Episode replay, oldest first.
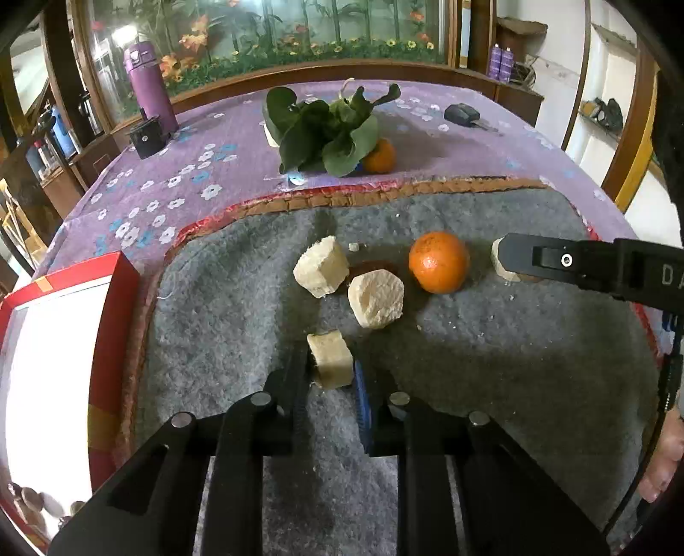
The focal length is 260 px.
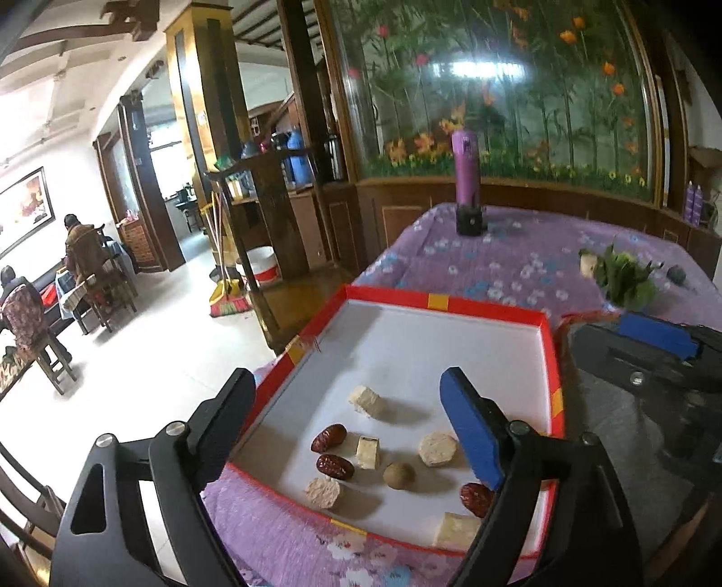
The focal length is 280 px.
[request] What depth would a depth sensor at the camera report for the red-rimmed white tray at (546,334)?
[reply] 24.0 cm.
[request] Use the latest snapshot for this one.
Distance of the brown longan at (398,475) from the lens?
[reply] 15.9 cm.
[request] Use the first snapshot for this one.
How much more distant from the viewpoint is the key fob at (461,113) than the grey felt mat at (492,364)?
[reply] 18.4 cm.
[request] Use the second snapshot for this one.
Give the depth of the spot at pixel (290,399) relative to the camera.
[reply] 24.8 cm.
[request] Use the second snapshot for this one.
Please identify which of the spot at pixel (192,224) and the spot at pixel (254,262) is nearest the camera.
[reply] The spot at pixel (254,262).
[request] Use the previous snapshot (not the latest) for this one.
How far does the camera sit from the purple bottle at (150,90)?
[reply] 30.9 cm.
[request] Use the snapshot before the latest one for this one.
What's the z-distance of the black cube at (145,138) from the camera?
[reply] 31.8 cm.
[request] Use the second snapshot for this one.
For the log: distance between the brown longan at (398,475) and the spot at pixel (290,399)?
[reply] 12.8 cm.
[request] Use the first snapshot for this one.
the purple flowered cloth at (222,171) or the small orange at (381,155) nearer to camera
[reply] The small orange.
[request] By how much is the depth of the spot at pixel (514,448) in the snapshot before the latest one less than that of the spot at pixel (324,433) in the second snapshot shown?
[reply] 15.4 cm.
